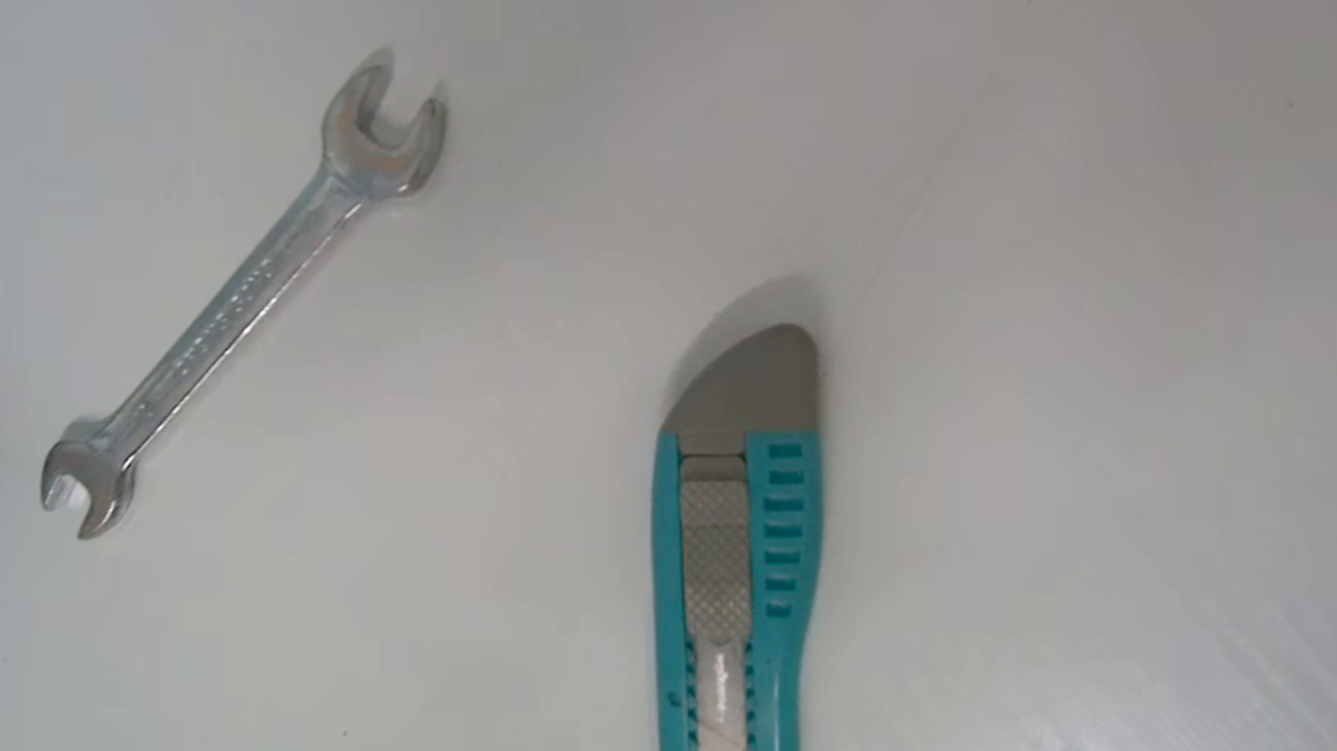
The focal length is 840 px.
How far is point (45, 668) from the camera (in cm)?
24.0
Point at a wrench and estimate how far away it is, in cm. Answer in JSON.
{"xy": [376, 157], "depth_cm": 20.4}
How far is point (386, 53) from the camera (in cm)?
20.9
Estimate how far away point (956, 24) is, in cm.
17.2
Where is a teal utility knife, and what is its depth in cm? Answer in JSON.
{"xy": [741, 431], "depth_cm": 17.0}
